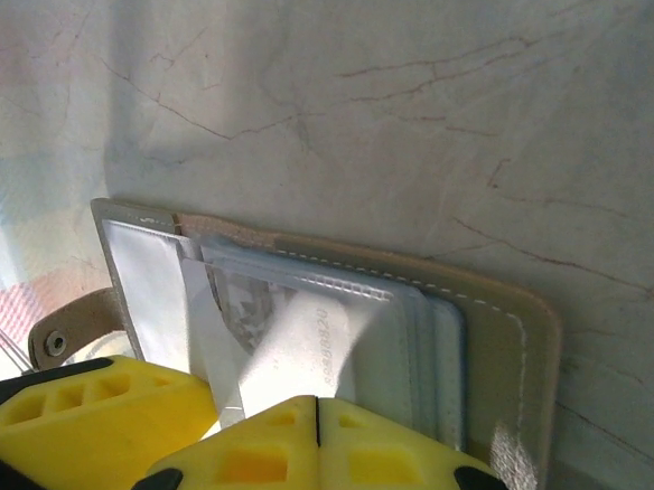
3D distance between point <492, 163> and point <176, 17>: 8.0 cm
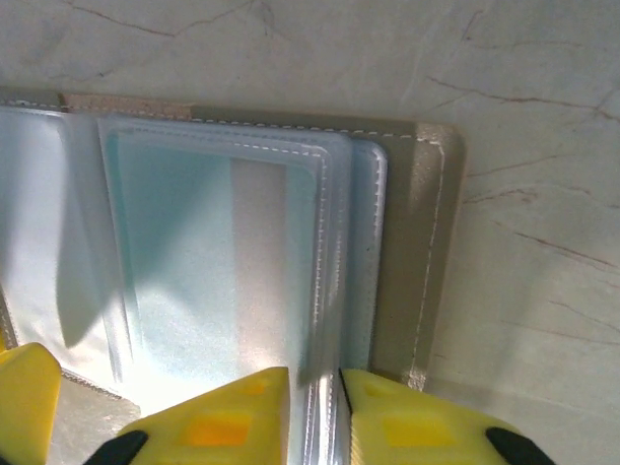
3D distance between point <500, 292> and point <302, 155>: 5.0 cm
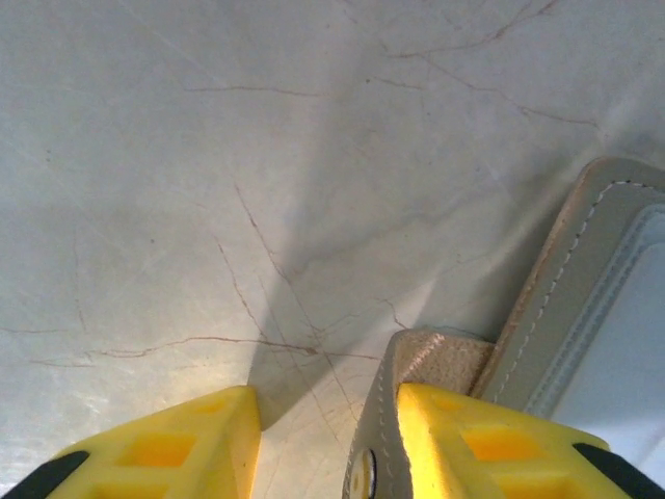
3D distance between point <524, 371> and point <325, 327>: 4.2 cm
